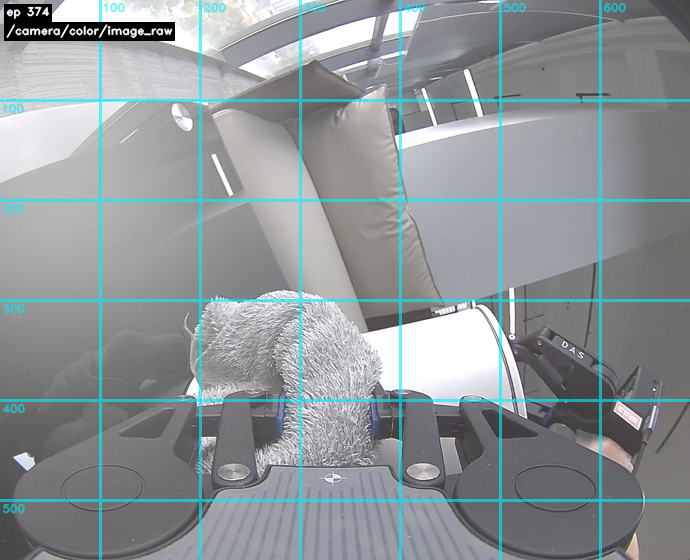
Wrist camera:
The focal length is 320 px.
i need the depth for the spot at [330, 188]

That's 121.4 cm.

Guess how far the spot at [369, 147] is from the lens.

Looks like 112.9 cm.

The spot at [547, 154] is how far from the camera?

It's 137.3 cm away.

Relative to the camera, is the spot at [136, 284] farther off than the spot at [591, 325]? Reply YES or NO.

NO

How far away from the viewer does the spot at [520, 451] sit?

6.3 cm from the camera.

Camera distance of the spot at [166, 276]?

Roughly 26.6 cm.

